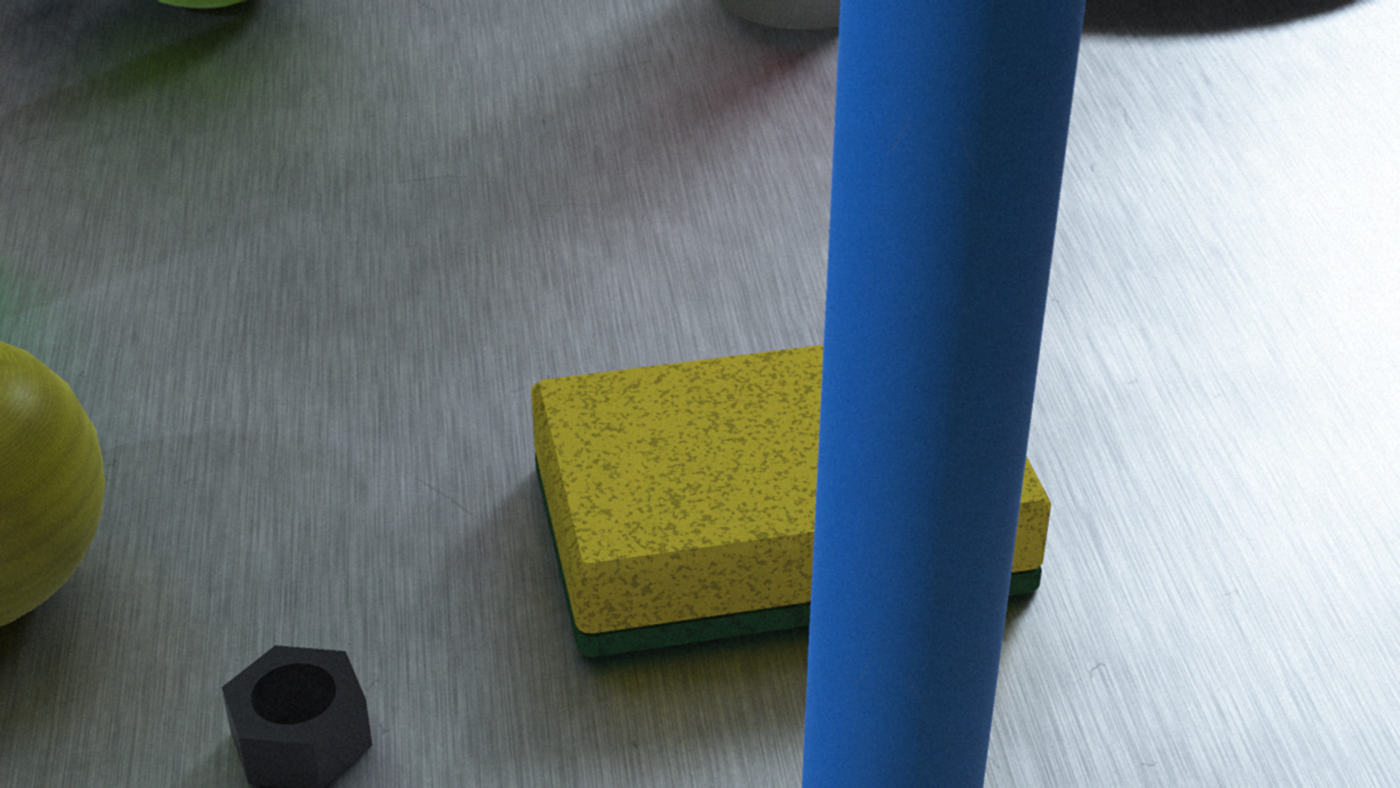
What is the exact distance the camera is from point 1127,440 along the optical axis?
49.6cm

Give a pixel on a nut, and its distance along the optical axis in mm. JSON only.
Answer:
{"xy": [304, 742], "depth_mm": 400}

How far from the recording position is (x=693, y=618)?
1.430 feet

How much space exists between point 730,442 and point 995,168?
0.829 ft

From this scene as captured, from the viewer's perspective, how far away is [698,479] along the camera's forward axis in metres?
0.444

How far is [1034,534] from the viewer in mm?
442

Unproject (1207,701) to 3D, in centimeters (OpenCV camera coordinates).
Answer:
(10.6, 6.4, 42.8)

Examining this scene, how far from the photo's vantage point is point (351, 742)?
41.1 centimetres

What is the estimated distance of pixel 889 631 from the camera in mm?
244

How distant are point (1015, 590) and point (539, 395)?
0.378 feet

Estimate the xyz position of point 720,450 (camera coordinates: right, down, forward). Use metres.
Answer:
(0.004, 0.012, 0.452)

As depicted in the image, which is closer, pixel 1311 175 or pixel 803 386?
pixel 803 386

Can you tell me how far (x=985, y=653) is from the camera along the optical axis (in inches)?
9.87

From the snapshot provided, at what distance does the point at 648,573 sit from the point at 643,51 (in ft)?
0.876

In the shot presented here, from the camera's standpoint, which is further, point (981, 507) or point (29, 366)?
point (29, 366)

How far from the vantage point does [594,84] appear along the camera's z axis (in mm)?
632

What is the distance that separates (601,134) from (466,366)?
0.386 ft
